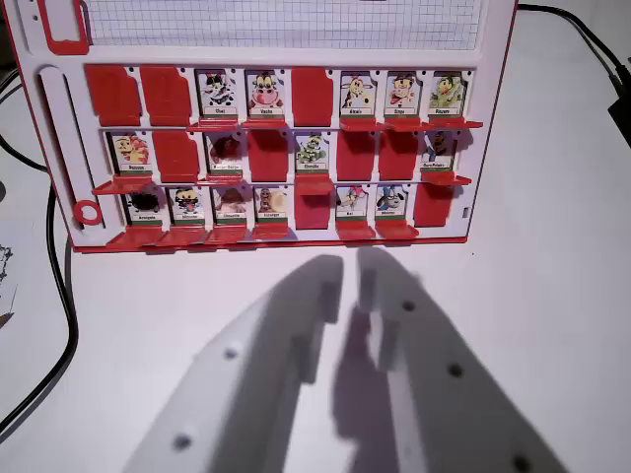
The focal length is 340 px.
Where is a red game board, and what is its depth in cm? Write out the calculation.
Pixel: (276, 148)
Edge pixels: (36, 126), (490, 126)
Size in the image = 490 − 36 = 454 px
Physical size ≈ 30.6 cm
Depth = focal length × physical size / size in the image = 340 × 30.6 / 454 = 22.9 cm
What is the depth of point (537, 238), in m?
0.297
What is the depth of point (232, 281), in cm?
26.7
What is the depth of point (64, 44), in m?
0.204
